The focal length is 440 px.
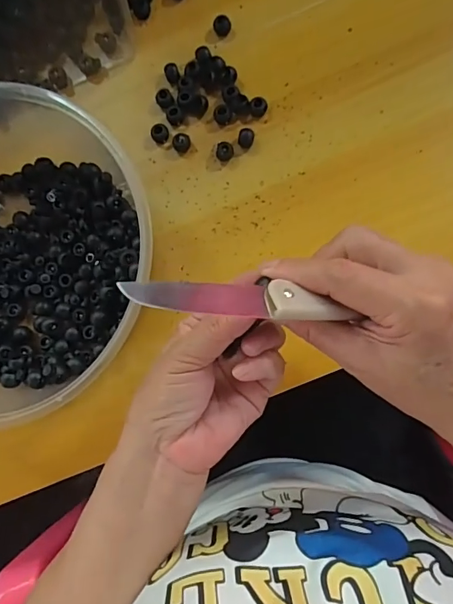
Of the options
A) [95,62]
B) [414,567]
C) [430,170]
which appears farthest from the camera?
[95,62]

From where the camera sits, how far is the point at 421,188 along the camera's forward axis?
1.173 feet

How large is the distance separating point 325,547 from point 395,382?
106 millimetres

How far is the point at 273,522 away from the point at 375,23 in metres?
0.411

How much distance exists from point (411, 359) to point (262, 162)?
231 millimetres

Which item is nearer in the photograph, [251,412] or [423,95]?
[251,412]

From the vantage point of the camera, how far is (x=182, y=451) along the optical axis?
244mm

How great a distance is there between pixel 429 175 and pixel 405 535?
0.269 m

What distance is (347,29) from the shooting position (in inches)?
15.01

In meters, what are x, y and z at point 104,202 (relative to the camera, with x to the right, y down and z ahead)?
(-0.100, -0.082, 0.359)

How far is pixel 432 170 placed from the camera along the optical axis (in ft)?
1.176

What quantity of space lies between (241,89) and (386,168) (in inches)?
5.66

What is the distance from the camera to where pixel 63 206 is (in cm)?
37.7

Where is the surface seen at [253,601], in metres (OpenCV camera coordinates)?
(0.014, 0.152, 0.221)

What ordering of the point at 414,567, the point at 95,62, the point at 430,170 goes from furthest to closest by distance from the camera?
the point at 95,62 → the point at 430,170 → the point at 414,567

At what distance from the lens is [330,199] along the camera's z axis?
1.190 ft

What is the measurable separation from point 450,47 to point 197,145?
22.7cm

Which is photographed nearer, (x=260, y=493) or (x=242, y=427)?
(x=242, y=427)

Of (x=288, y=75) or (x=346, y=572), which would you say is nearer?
(x=346, y=572)

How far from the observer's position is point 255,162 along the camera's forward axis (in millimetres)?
376

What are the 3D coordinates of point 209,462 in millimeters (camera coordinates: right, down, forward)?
(-10, 93, 252)

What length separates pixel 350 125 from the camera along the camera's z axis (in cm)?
36.9

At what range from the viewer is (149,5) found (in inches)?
16.01
